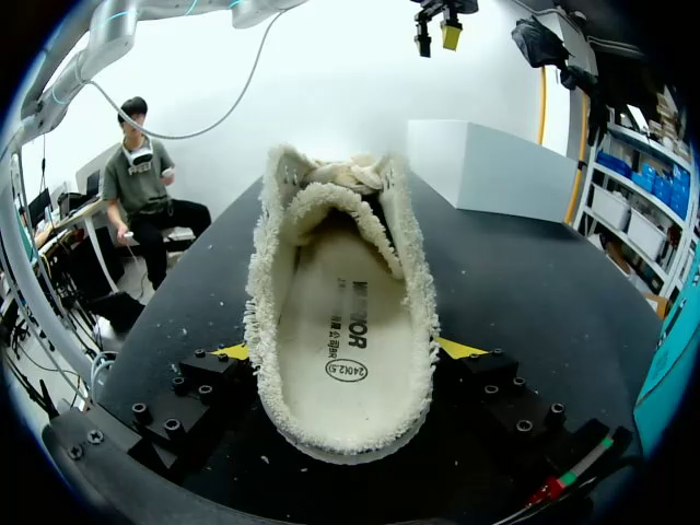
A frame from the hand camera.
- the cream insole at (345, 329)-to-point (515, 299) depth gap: 5cm
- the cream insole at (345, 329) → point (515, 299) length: 15cm
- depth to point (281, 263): 11cm
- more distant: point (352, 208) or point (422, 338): point (352, 208)
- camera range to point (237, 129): 124cm
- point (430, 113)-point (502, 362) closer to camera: point (502, 362)
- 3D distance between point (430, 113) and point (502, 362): 166cm
